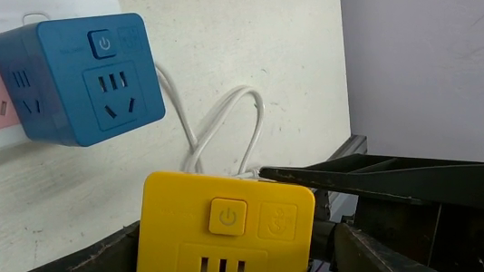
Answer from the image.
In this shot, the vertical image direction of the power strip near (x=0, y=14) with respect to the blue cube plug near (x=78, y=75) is up.
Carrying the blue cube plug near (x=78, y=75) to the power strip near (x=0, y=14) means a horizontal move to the left in the frame.
